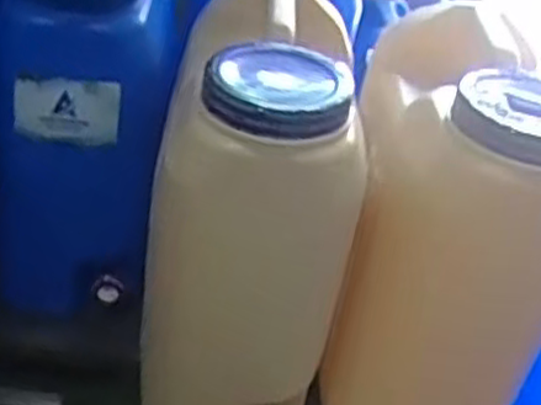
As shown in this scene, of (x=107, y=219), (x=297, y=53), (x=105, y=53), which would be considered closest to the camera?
(x=297, y=53)

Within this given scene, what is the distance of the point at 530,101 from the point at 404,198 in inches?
4.91

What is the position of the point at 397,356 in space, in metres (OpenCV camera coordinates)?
(0.120, 0.148, 0.858)

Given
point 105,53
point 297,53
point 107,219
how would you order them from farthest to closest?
point 107,219, point 105,53, point 297,53

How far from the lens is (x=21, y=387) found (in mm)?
933

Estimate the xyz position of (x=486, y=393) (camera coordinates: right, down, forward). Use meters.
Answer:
(0.207, 0.186, 0.879)

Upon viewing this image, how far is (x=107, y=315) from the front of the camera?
0.99m

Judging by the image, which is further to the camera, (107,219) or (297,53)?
(107,219)

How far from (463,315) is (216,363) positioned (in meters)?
0.23

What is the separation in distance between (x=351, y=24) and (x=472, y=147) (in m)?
0.46

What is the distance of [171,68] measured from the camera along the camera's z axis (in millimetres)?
859

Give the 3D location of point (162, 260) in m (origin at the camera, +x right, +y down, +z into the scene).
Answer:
(-0.095, 0.051, 0.767)

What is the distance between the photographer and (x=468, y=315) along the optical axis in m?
0.82

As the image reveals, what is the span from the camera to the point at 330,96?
0.67m

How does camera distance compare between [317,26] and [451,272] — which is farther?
[317,26]

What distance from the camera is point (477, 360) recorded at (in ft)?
2.80

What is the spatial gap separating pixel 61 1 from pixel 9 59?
7.4 cm

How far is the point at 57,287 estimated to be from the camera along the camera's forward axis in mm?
957

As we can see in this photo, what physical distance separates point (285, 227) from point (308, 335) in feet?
0.48

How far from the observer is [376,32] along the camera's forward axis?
114.8 cm

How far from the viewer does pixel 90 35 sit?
81.2 cm

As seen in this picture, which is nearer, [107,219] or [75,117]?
[75,117]

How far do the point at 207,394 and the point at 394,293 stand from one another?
210mm
